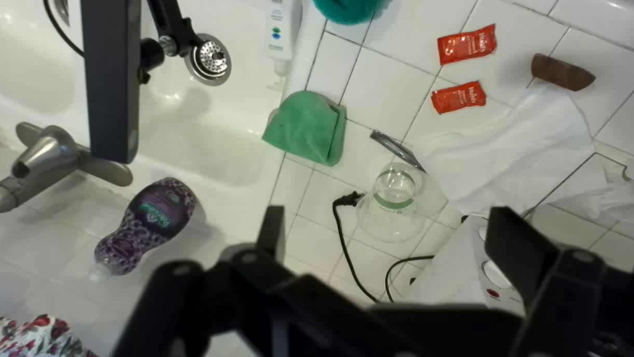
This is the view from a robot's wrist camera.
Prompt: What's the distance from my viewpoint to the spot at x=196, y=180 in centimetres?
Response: 75.8

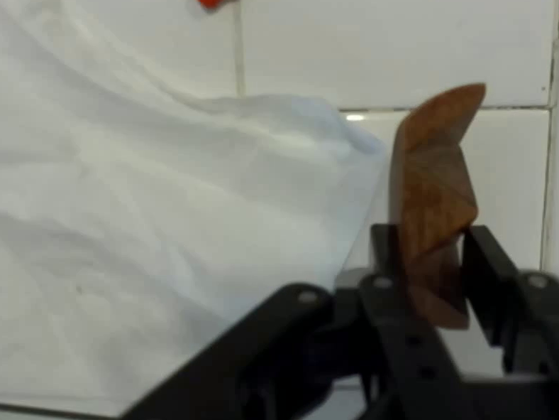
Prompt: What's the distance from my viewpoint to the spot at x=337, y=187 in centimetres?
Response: 19.2

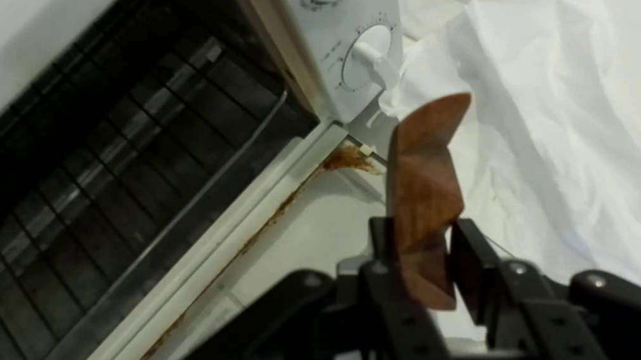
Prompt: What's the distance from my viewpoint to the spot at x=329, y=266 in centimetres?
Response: 30.3

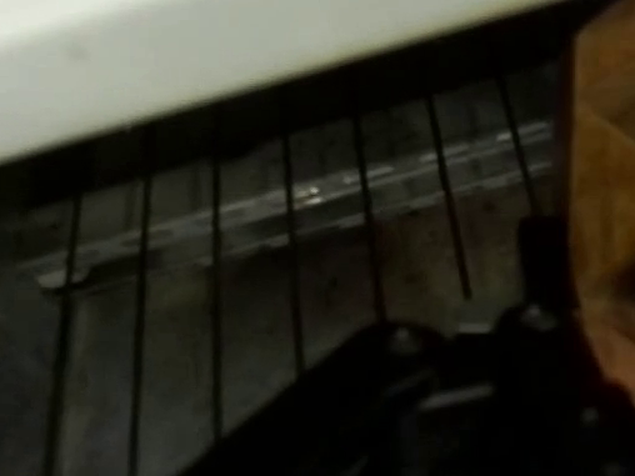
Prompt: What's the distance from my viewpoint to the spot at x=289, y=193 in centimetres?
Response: 24.8

